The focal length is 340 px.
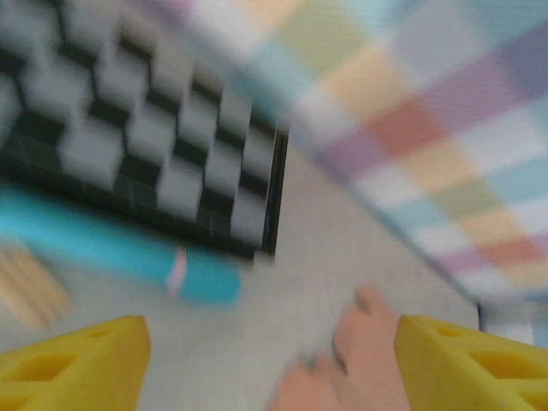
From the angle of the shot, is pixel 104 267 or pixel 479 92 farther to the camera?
pixel 479 92

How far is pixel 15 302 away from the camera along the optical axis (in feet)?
0.776

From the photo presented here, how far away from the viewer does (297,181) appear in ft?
1.591

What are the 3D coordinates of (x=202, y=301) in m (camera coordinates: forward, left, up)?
(0.311, 0.062, -0.088)

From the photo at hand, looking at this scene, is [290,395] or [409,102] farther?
[409,102]

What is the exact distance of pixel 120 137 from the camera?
11.47 inches

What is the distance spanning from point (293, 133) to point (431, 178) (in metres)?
0.226

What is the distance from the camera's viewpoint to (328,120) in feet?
1.599

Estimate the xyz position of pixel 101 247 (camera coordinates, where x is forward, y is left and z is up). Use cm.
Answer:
(26.6, 13.3, -3.2)

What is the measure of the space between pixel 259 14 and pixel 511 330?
0.825m

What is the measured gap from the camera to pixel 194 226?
1.028ft

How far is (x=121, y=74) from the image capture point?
30.8cm

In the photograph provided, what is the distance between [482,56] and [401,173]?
0.658ft

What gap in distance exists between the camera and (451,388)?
6.7cm

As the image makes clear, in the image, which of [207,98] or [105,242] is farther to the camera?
[207,98]

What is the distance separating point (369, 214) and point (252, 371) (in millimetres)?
334

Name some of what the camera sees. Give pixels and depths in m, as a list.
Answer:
- box (360, 360): 0.461 m

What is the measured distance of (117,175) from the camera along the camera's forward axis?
28.0 centimetres
